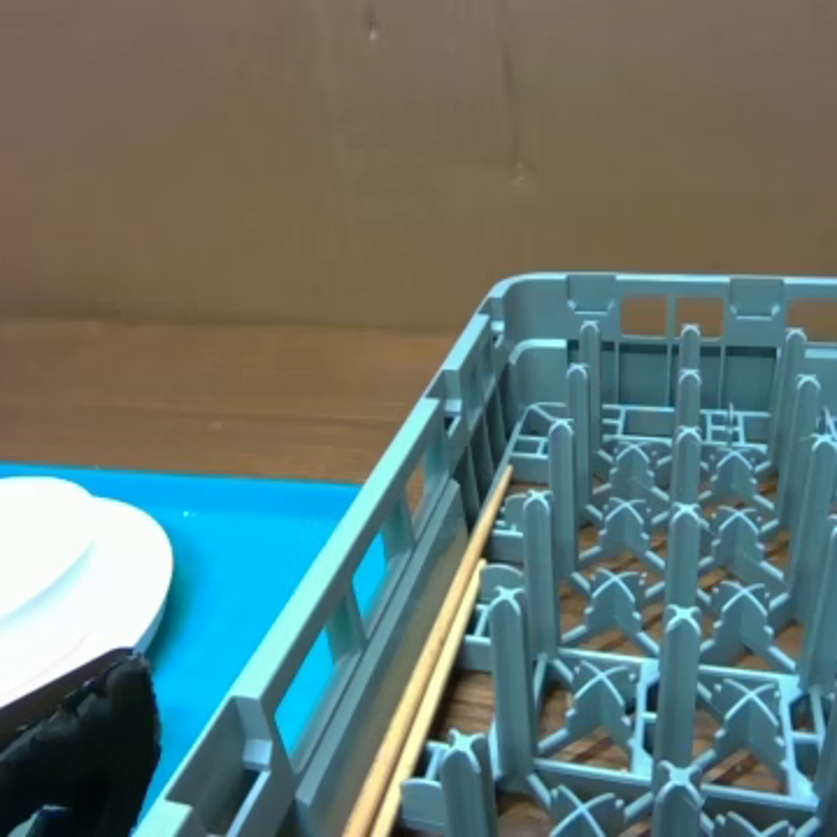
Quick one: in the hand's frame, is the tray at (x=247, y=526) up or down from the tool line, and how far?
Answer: 15.9 cm down
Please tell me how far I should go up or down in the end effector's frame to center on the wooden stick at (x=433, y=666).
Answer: 14.1 cm down
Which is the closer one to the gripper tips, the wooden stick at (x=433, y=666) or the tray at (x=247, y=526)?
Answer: the wooden stick
